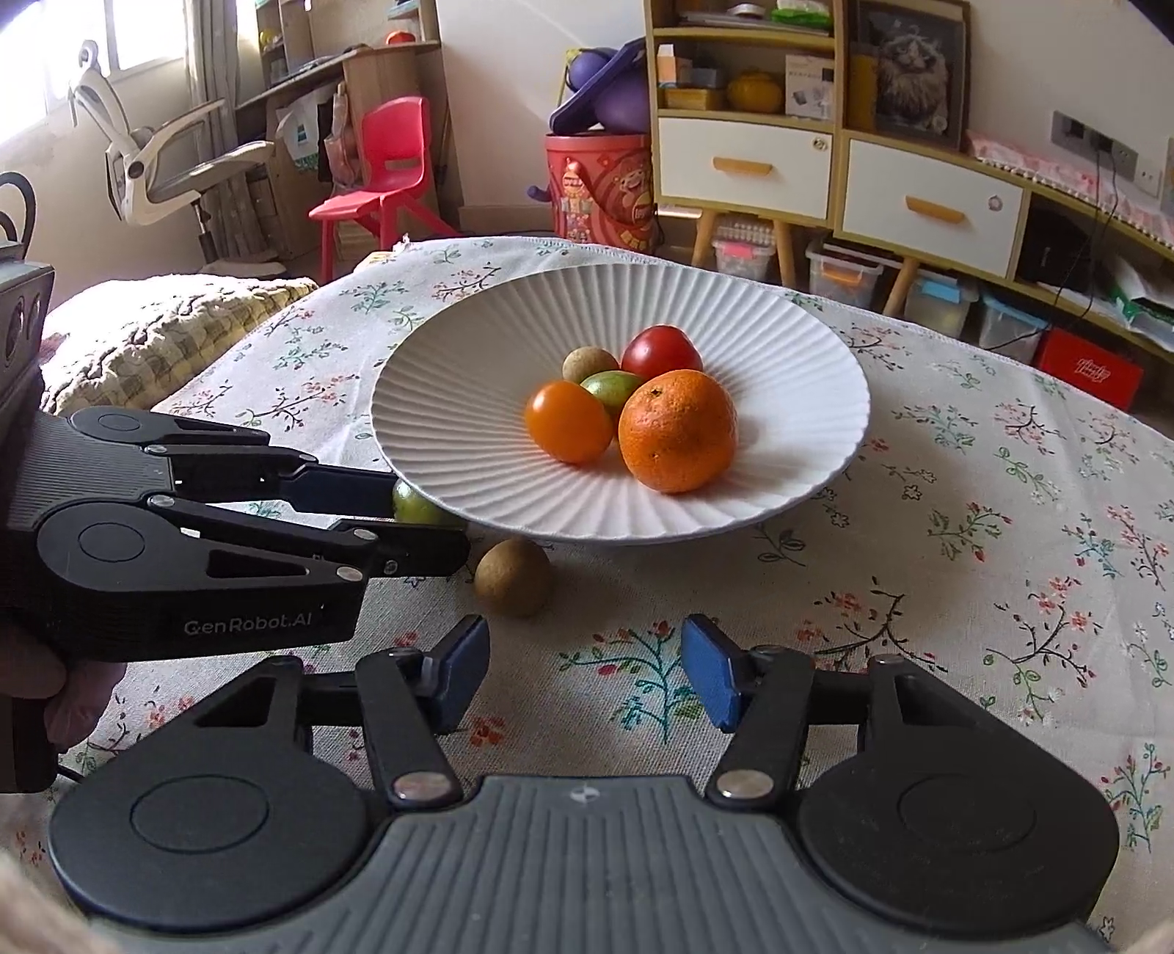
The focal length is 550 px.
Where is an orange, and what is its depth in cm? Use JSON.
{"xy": [679, 425], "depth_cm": 16.5}
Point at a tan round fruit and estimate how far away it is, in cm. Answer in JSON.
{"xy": [515, 574], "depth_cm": 17.0}
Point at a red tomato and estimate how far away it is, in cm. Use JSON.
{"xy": [662, 349], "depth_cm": 23.0}
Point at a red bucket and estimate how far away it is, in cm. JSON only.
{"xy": [601, 173], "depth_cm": 104.8}
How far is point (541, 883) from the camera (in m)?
0.04
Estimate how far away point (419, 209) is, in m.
1.17
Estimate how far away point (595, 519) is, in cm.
16.6
